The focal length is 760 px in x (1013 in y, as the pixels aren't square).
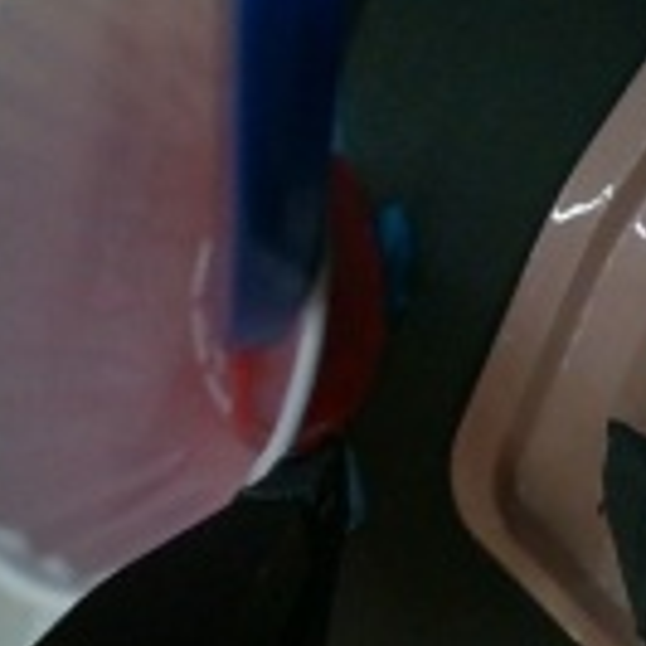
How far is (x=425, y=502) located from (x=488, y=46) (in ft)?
0.426

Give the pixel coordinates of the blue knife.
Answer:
(289, 2)

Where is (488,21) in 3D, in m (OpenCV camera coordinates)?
(0.062, -0.084, 0.283)

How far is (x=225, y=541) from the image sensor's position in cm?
10.4

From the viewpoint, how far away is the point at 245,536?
0.105 meters

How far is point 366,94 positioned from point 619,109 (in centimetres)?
9.4

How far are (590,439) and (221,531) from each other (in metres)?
0.195

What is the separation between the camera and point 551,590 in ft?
0.849

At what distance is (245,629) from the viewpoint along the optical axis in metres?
0.091

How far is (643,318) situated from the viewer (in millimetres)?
264

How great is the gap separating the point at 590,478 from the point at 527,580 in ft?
0.119

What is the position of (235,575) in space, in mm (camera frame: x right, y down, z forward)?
(-11, 24, 96)

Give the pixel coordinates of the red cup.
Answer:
[85, 235]

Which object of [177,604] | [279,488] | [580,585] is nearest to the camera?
[177,604]

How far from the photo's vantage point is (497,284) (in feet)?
0.908

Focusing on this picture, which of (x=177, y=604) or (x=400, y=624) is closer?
(x=177, y=604)

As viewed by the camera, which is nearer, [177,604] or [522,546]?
[177,604]

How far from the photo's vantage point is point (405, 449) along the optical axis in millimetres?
284

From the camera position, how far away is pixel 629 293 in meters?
0.266
